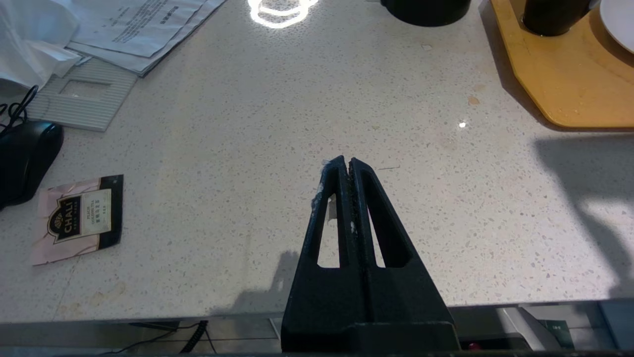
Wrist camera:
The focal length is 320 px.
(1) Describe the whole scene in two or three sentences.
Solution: A black gripper reaches over a pale, speckled countertop that is mostly clear in the middle. On the left are some papers, a black computer mouse and a small pink and black packet. At the top right, an orange-yellow tray holds a dark cup and a white dish, with another round black object near the top edge.
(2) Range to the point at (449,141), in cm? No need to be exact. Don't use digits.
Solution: Thirty-nine centimetres
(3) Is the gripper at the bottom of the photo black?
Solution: Yes, it's black.
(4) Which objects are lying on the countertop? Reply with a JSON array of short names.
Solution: ["papers", "black computer mouse", "pink and black packet", "round black object", "orange-yellow tray", "dark cup", "white dish"]
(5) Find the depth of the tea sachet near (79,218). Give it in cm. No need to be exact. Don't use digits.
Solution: Thirty-seven centimetres
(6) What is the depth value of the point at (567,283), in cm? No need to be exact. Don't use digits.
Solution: Thirty-one centimetres
